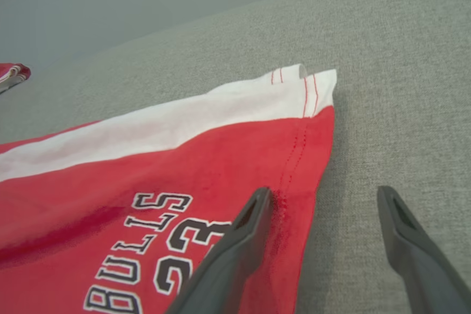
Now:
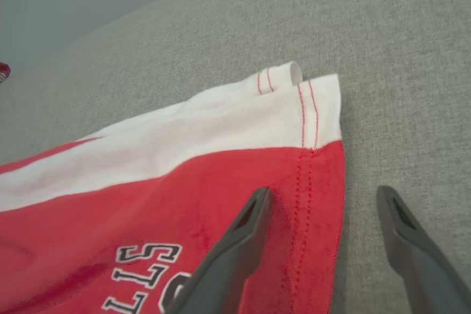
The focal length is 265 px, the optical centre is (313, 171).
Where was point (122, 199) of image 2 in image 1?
[140, 165]
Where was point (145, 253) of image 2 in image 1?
[158, 202]
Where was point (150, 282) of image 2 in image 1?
[160, 226]
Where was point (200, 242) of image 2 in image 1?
[209, 194]
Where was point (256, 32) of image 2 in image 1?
[271, 47]
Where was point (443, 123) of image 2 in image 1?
[417, 113]
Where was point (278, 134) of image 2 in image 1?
[285, 115]
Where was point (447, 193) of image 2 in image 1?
[419, 162]
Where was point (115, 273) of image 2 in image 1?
[128, 220]
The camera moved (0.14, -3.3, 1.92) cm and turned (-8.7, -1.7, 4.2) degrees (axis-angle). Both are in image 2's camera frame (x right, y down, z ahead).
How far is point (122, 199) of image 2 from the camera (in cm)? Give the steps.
Same point in image 1: (140, 165)
Lens distortion: small
With the camera's turn undone = (140, 165) rotated by (8.7, 1.7, -4.2) degrees = (148, 137)
Disparity in y = 137 - 199 = -62 px
Pixels from centre = 137 - 171 = -34 px
Depth = (focal length * move down - pixels from centre * move ahead) / disparity = (265 * (-3.3) - (-34) * 1.92) / (-62) = (-874.5 - (-65.28)) / (-62) = -809.22 / (-62) = 13.1 cm
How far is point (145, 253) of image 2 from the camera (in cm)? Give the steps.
Same point in image 1: (158, 202)
Lens distortion: small
With the camera's turn undone = (158, 202) rotated by (8.7, 1.7, -4.2) degrees = (171, 172)
Disparity in y = 172 - 253 = -81 px
Pixels from centre = 172 - 171 = 1 px
Depth = (focal length * move down - pixels from centre * move ahead) / disparity = (265 * (-3.3) - 1 * 1.92) / (-81) = (-874.5 - 1.92) / (-81) = -876.42 / (-81) = 10.8 cm
